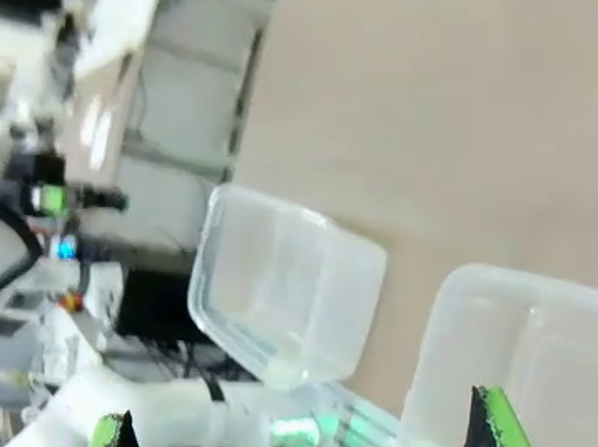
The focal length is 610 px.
Out of point x=570, y=82 and point x=346, y=222, which one is the farther away? Answer: point x=346, y=222
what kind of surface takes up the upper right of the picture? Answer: it's a plain, light brown tabletop.
Point x=550, y=25 or point x=463, y=17: which one is farther away from the camera? Answer: point x=463, y=17
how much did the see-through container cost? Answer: there's no way to tell its price from the photo.
In terms of distance to the camera, which is greater: point x=393, y=105 or point x=550, y=414? Answer: point x=393, y=105
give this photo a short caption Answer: clear plastic tubs on a tabletop
